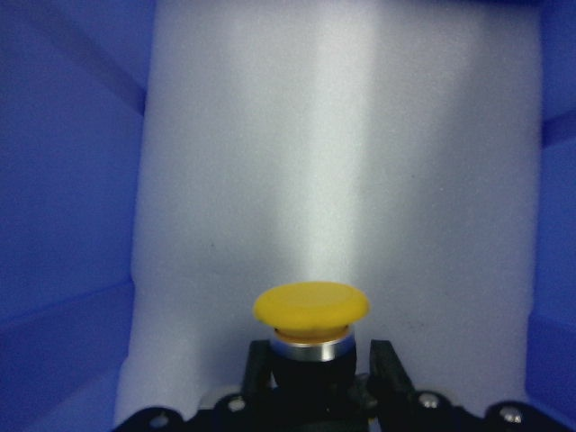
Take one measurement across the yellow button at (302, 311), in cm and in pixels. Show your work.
Physical size ~ 3.9 cm
Endpoints: (254, 311), (367, 311)
Apparent size = 367 - 254 = 113 px
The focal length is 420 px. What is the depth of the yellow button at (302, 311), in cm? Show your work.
Depth = focal length * physical size / apparent size = 420 * 3.9 / 113 = 14.5 cm
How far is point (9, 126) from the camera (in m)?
0.105
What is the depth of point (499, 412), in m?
0.104
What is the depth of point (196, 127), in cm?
18.7
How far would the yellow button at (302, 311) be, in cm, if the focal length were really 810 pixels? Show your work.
Depth = focal length * physical size / apparent size = 810 * 3.9 / 113 = 28.0 cm
